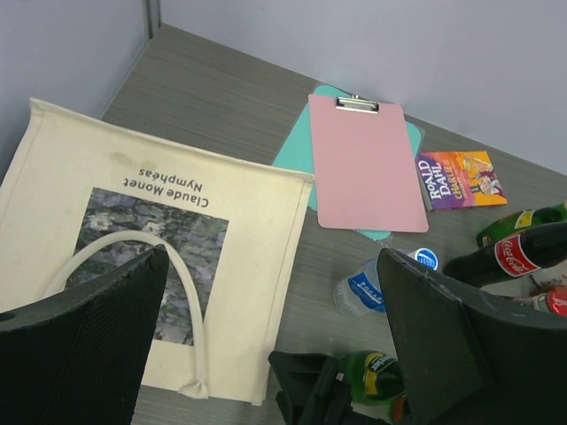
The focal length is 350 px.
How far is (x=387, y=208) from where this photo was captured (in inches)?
25.74

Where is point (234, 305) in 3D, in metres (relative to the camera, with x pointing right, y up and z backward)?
(-0.065, -0.118, -0.449)

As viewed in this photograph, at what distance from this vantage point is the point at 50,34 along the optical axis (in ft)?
1.45

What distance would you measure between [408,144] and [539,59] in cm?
26.2

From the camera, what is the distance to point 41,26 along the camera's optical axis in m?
0.42

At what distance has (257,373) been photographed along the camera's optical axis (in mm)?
444

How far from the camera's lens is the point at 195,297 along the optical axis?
0.43 metres

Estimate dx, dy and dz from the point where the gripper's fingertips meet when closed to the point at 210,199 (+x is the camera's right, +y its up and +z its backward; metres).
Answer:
(-0.091, 0.037, -0.296)

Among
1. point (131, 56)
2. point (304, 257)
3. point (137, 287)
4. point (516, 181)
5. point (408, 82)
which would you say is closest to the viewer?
point (137, 287)

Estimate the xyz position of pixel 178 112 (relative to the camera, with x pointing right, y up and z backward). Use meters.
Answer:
(-0.194, 0.186, -0.636)

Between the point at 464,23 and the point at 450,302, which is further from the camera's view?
the point at 464,23

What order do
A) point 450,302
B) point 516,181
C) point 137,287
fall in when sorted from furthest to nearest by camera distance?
point 516,181, point 137,287, point 450,302

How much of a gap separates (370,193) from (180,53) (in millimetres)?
471

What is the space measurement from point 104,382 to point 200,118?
601 mm

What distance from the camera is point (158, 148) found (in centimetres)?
44.4

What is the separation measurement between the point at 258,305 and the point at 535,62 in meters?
0.65

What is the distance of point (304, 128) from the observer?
692 mm

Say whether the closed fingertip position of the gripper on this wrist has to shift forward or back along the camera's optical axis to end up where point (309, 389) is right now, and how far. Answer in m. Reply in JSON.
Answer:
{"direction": "forward", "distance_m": 0.205}

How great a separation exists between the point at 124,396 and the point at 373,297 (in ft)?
1.21

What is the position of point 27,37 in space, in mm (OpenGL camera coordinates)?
(-303, 208, -405)

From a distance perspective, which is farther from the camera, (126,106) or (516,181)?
(516,181)

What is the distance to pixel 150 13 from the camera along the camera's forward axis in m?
0.68

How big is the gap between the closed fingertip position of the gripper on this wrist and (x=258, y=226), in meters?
0.31

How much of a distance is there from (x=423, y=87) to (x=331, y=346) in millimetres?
548

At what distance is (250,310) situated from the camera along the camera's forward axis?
45.1 centimetres

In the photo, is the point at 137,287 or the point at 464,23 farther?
the point at 464,23

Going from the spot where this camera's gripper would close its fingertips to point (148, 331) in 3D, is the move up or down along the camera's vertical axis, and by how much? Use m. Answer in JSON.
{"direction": "down", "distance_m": 0.025}
